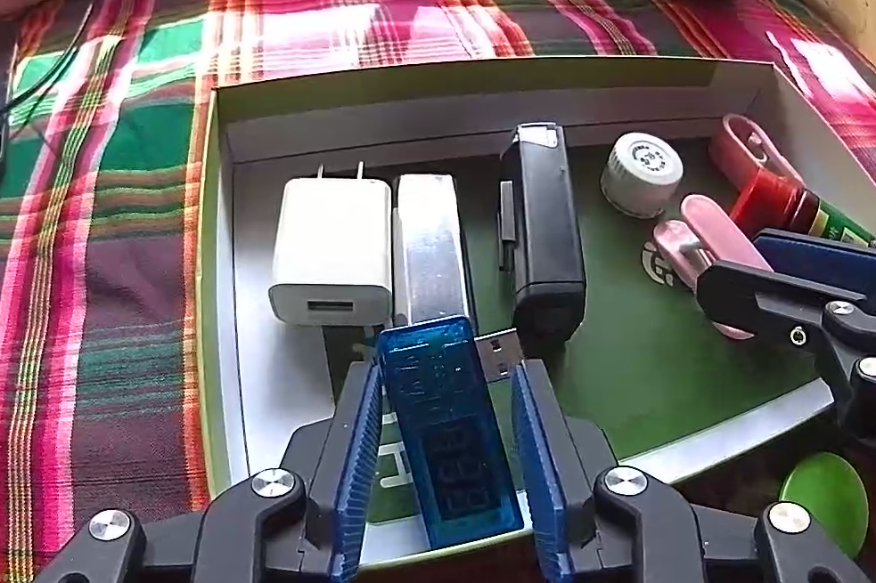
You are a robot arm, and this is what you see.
- How far does the blue USB meter near 435,380 sit from the red-capped spice bottle near 772,199? Answer in inches. Roughly is fine.
= 5
- Would you say the blue USB meter is wider than 0.35 inches? Return a boolean.
= True
